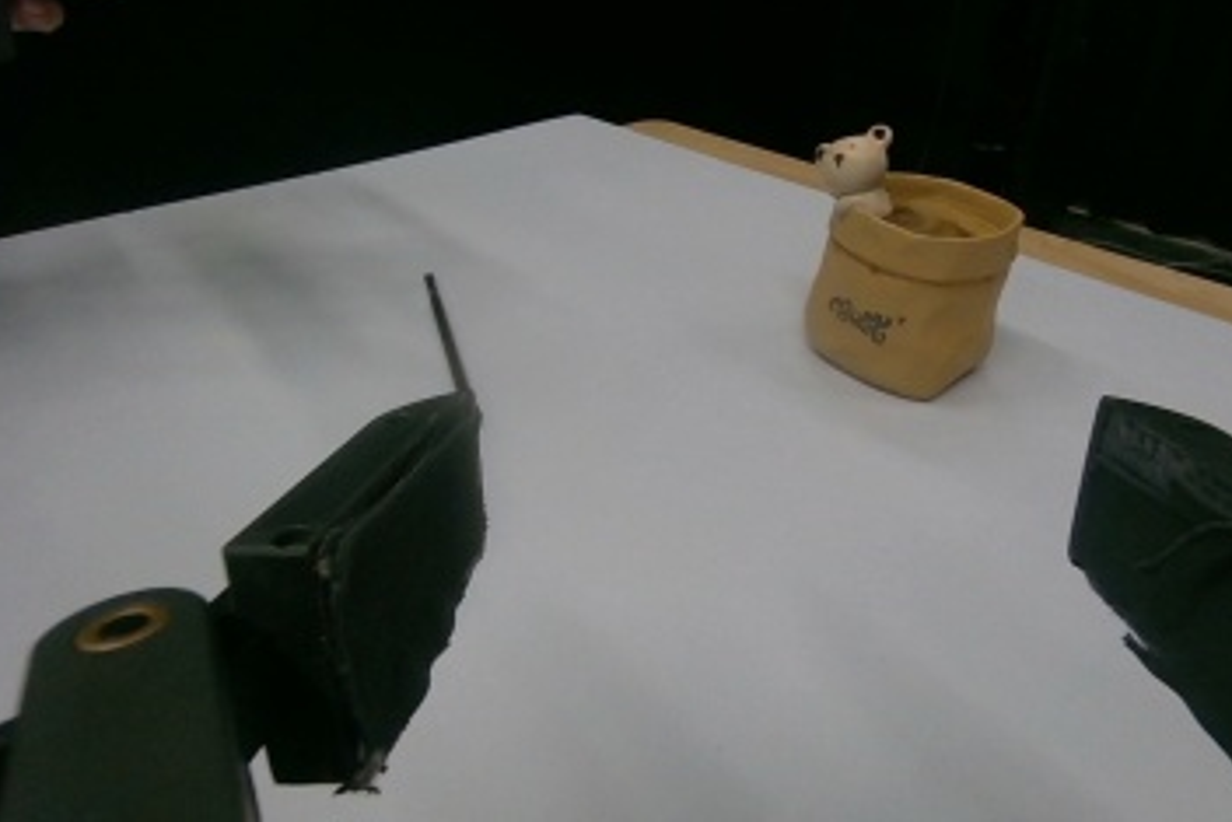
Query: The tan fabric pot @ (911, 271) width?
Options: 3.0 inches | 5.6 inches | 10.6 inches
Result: 3.0 inches
